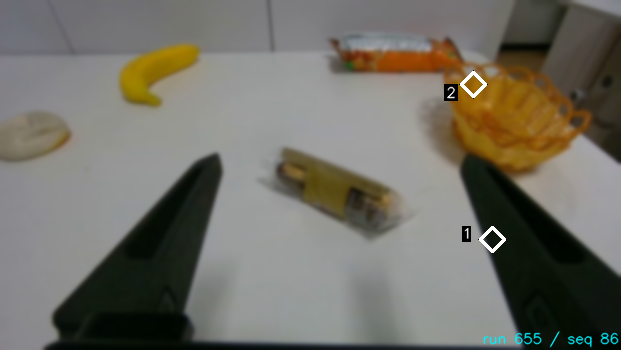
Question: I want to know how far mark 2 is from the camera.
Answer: 37.5 cm.

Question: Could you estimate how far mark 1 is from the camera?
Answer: 9.6 cm.

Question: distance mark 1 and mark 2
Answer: 33.7 cm.

